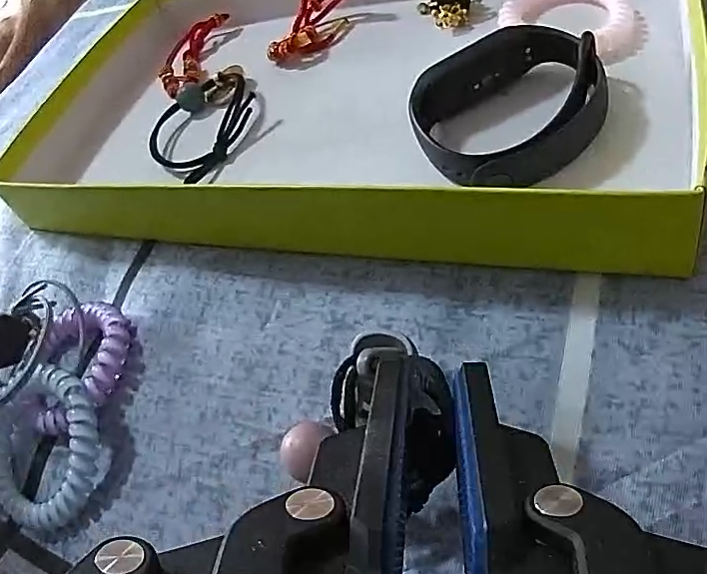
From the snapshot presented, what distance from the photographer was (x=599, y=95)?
163 millimetres

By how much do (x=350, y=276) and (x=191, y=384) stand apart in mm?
57

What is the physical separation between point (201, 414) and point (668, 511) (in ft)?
0.404

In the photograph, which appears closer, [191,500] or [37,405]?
[191,500]

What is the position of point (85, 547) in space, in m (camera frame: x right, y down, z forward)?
(-0.079, 0.076, 0.155)

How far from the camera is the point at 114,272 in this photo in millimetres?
220

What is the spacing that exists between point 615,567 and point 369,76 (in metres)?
0.203

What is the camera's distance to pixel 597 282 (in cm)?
14.8

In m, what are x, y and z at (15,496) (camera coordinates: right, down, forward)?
(-0.109, 0.068, 0.167)

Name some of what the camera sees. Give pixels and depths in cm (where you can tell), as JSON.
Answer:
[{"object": "pink coil tie", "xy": [575, 8]}, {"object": "pink bead", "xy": [305, 446]}, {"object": "green-walled tray", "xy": [329, 214], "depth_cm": 16.2}, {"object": "black wristband", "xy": [510, 103], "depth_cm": 19.2}]

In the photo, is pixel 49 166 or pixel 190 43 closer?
pixel 49 166

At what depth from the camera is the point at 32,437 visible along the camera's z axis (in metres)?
0.186

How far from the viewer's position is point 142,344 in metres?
0.192

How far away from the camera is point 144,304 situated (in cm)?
20.1

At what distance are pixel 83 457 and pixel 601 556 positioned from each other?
0.463ft

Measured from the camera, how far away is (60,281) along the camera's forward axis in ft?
0.749

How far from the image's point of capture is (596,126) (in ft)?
0.544

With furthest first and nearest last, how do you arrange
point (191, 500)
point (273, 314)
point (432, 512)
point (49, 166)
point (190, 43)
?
point (190, 43) → point (49, 166) → point (273, 314) → point (191, 500) → point (432, 512)
